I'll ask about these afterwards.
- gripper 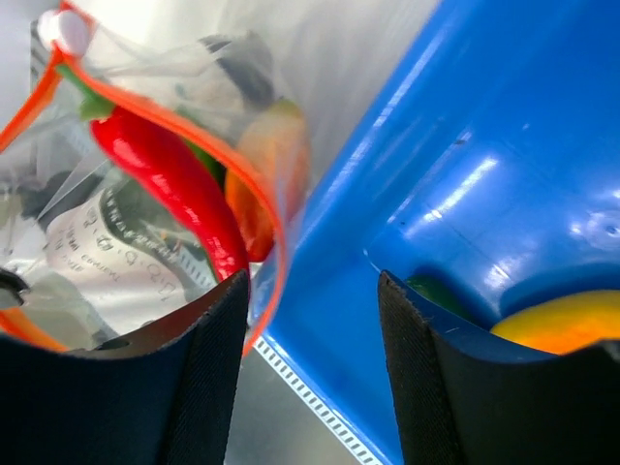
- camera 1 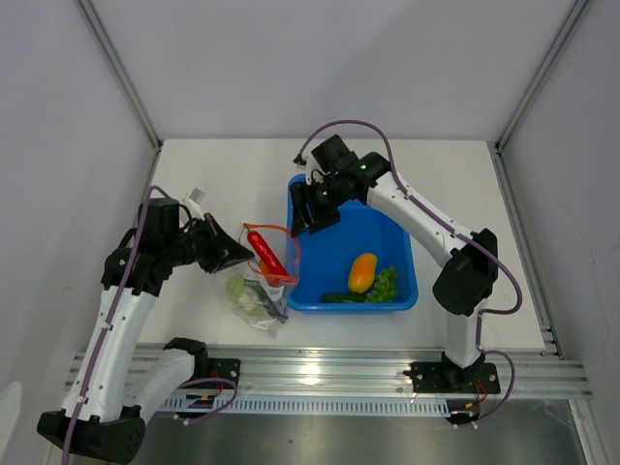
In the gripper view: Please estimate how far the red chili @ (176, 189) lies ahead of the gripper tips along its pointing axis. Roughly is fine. Roughly 4 cm.
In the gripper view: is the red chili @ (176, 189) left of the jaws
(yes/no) Yes.
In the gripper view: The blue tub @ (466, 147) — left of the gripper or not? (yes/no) No.
